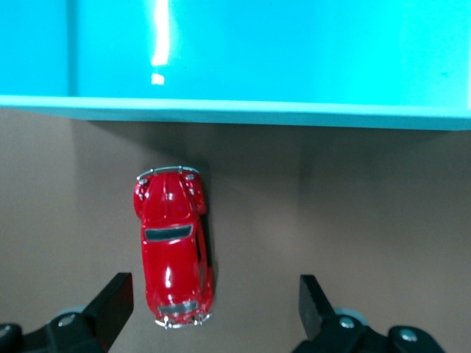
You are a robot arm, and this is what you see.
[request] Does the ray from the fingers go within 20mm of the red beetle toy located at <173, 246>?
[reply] Nope
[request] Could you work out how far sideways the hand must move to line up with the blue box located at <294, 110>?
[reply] Right by 33mm
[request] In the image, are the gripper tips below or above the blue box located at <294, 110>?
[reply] Below
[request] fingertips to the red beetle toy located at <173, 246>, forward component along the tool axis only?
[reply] 21mm
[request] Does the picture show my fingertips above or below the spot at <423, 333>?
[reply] Above
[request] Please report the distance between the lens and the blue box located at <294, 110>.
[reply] 114mm
